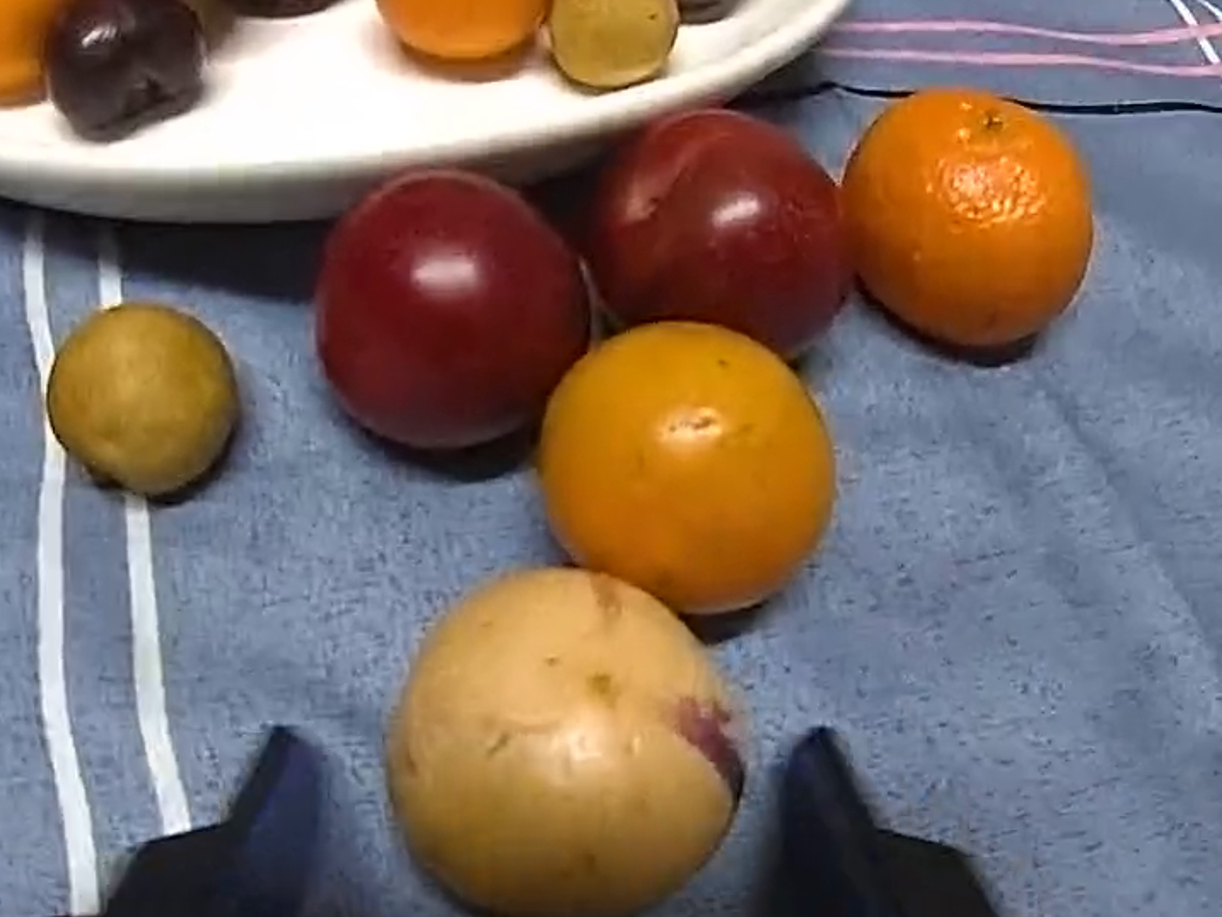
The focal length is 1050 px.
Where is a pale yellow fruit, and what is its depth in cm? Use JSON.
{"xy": [565, 747], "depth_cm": 10.2}
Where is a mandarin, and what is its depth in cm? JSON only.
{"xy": [970, 217], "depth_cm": 15.5}
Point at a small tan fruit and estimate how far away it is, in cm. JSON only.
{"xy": [142, 397], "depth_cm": 13.4}
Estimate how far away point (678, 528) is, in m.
0.119
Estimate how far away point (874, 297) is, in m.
0.180
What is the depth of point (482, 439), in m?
0.145
